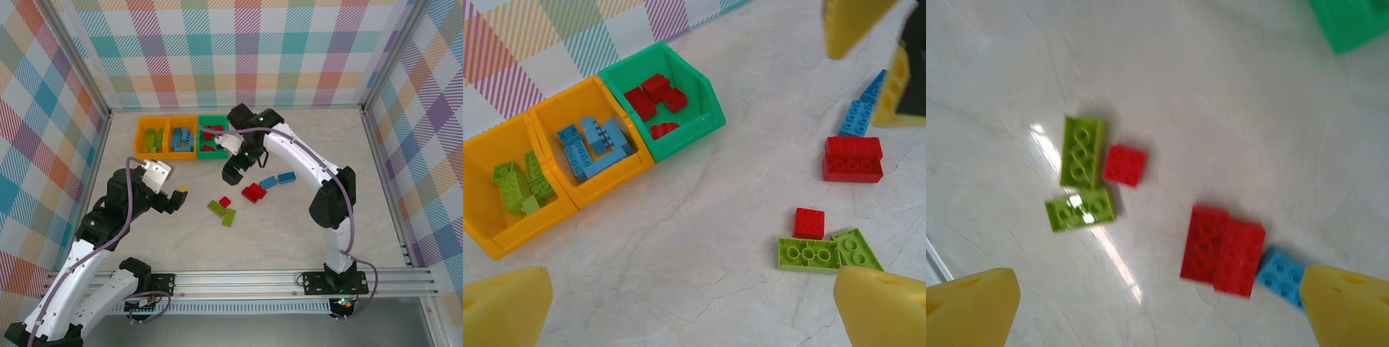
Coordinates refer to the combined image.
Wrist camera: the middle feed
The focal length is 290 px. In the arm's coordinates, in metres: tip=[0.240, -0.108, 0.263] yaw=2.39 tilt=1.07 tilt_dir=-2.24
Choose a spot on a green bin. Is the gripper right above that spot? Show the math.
Green bin: at (684, 141)
Going straight down, the gripper lands at: (728, 342)
Gap right in the picture ~ -0.041 m
Gap up in the picture ~ 0.245 m
Picture right, in the arm's axes = (cos(yaw), sin(yaw)) = (cos(2.39), sin(2.39)) = (-0.731, 0.683)
Picture up, in the arm's axes = (-sin(yaw), cos(yaw)) = (-0.683, -0.731)
Move = gap right * picture right + gap up * picture up = -0.041 * (-0.731, 0.683) + 0.245 * (-0.683, -0.731) = (-0.137, -0.207) m
New position = tip + move = (0.240, -0.108) + (-0.137, -0.207) = (0.103, -0.315) m
Distance to move = sqrt((-0.137)**2 + (-0.207)**2) = 0.248 m
Lined up (within 0.02 m)? 0.248 >= 0.02, so no
